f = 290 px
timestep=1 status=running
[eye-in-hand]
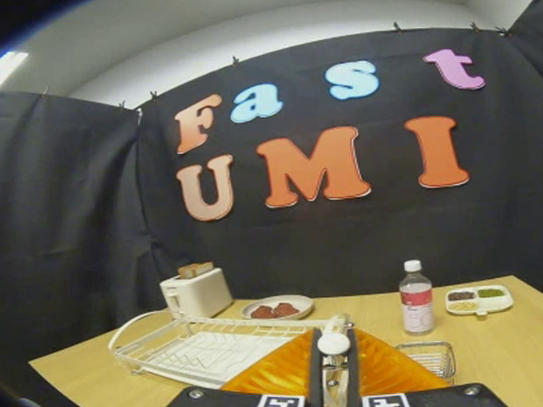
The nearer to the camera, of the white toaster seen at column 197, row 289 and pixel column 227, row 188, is the white toaster seen at column 197, row 289.
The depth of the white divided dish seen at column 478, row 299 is 19 in.
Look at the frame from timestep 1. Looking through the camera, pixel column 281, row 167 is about 35 in away.
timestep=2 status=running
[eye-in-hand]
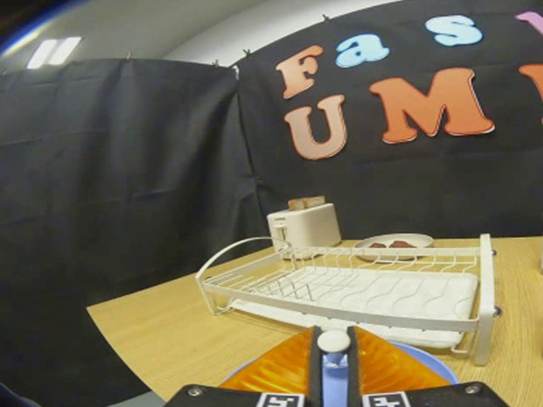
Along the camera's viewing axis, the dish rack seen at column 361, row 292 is 17 in out.
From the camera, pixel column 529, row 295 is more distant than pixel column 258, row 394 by 8 in.
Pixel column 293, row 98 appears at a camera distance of 40 in.
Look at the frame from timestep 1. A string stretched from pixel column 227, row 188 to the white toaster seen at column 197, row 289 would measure 16 in.
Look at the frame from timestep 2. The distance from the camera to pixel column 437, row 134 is 26 in.
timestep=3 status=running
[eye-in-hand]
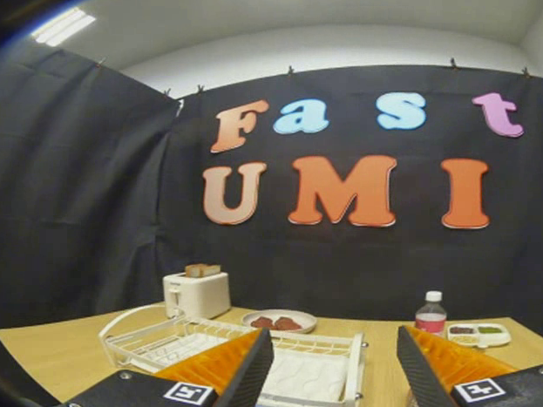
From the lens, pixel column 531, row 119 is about 24 in away.
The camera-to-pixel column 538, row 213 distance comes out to 23 in.
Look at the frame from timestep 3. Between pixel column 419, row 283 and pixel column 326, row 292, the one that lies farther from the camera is pixel column 326, row 292.
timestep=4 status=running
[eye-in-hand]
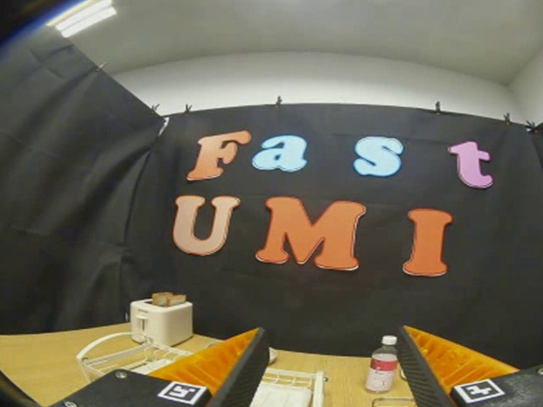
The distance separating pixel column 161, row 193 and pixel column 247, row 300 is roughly 23 in.
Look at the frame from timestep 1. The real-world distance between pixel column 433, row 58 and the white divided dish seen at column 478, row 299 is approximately 32 in.
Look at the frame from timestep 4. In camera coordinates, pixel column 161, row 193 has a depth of 44 in.
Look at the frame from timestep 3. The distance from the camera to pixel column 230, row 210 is 40 in.
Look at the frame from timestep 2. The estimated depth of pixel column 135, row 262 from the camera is 39 in.
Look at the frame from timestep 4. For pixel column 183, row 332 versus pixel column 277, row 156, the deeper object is pixel column 277, row 156.
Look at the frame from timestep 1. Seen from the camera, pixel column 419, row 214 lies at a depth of 28 in.
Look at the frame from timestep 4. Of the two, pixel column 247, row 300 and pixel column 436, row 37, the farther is pixel column 436, row 37.
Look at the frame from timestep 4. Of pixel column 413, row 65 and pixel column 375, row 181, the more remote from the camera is pixel column 413, row 65.
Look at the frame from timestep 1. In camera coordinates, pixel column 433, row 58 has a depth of 27 in.
